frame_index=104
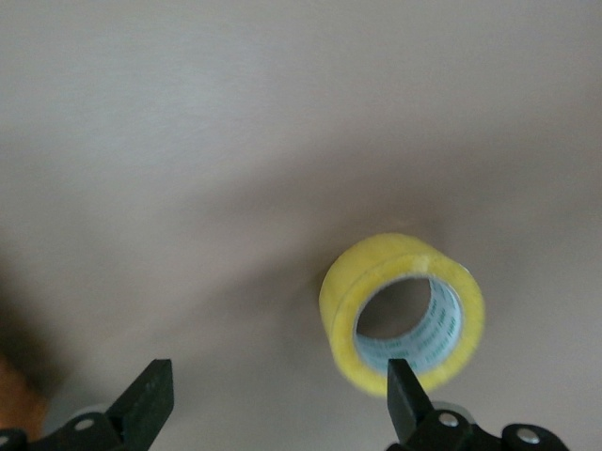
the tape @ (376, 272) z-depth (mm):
233
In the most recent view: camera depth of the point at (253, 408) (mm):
304
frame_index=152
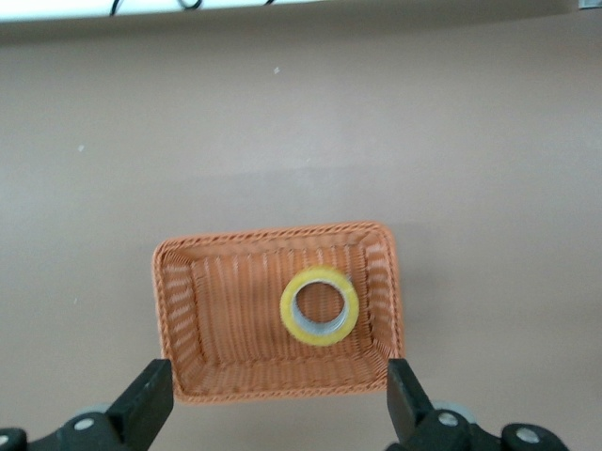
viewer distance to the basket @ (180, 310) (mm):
543
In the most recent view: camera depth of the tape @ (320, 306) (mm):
570
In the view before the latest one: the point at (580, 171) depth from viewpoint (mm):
289
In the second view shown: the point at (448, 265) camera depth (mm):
566
